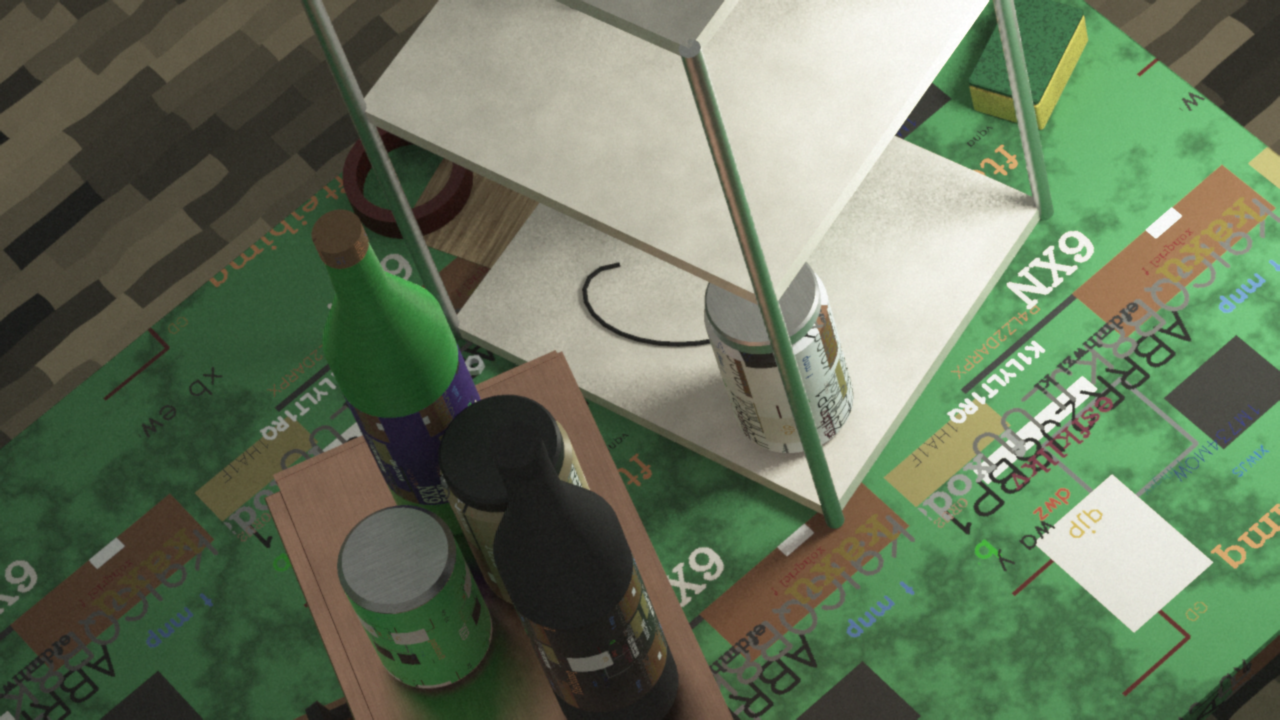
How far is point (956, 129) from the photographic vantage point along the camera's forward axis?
126.36 inches

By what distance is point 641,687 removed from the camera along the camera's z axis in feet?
8.404

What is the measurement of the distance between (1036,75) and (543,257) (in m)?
0.393

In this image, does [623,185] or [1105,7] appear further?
[1105,7]

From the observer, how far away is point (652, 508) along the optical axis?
3.090 meters

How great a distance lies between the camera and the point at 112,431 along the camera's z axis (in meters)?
3.212

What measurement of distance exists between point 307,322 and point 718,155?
0.667m

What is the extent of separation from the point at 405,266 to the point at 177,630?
33.7 cm

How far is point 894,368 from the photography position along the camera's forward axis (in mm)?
3094

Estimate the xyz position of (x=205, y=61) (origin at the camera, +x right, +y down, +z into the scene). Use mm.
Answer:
(-434, -298, 4257)

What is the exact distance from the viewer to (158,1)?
14.133ft

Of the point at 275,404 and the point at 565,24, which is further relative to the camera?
the point at 275,404

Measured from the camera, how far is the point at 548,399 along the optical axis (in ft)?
8.986

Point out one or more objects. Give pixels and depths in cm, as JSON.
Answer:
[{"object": "jar", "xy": [760, 369], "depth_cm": 296.8}, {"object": "sponge", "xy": [1044, 55], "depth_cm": 318.0}]

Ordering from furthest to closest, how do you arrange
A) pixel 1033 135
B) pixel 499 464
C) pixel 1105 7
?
1. pixel 1105 7
2. pixel 1033 135
3. pixel 499 464

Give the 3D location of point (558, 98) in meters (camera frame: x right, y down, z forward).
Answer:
(-0.056, -0.179, 2.914)

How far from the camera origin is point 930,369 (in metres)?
3.092

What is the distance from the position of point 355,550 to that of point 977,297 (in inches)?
27.44
